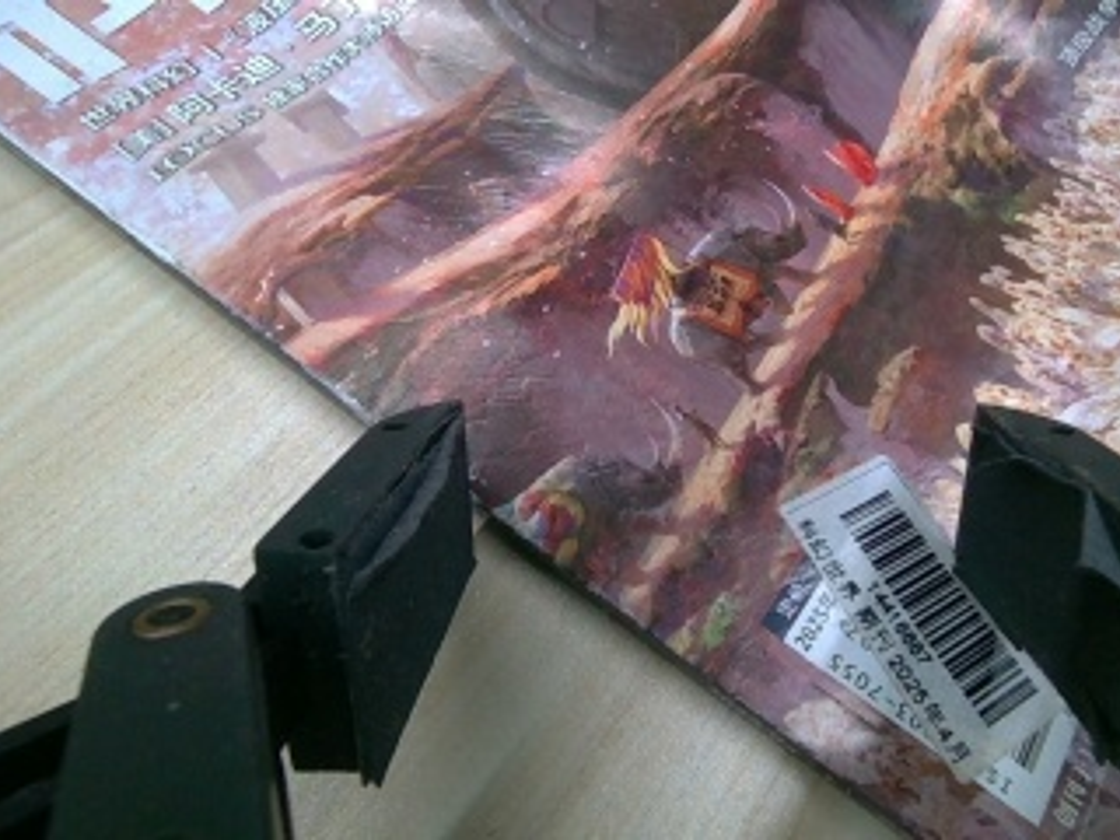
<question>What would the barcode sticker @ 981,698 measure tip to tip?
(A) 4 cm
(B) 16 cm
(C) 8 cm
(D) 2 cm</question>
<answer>A</answer>
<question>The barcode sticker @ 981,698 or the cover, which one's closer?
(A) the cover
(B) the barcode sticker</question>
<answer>B</answer>
